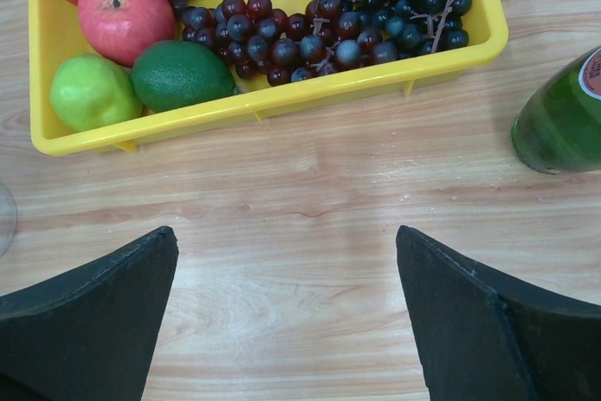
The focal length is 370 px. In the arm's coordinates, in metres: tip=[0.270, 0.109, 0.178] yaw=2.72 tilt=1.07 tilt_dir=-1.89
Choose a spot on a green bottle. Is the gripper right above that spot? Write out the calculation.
Green bottle: pixel (584, 127)
Where the gripper would land: (317, 248)
Offset right in the image ≈ 0.162 m
Offset up in the image ≈ 0.062 m
Image right, in the arm's axes = (cos(yaw), sin(yaw)) = (cos(2.72), sin(2.72)) = (-0.912, 0.409)
Image up, in the arm's axes = (-sin(yaw), cos(yaw)) = (-0.409, -0.912)
Move = offset right * image right + offset up * image up = 0.162 * (-0.912, 0.409) + 0.062 * (-0.409, -0.912) = (-0.173, 0.010) m
Goal = tip + move = (0.270, 0.109) + (-0.173, 0.010) = (0.097, 0.119) m
Distance to move = sqrt((-0.173)^2 + 0.010^2) = 0.173 m
Lined up (within 0.02 m)? 0.173 >= 0.02, so no
